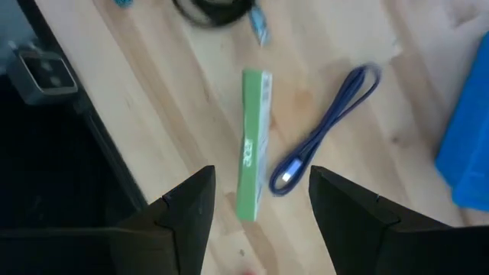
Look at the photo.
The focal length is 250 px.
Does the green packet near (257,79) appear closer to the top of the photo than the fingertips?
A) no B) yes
B
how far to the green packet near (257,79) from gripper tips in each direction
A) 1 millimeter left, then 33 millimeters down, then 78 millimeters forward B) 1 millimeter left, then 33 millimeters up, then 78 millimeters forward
B
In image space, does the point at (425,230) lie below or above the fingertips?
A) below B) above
A
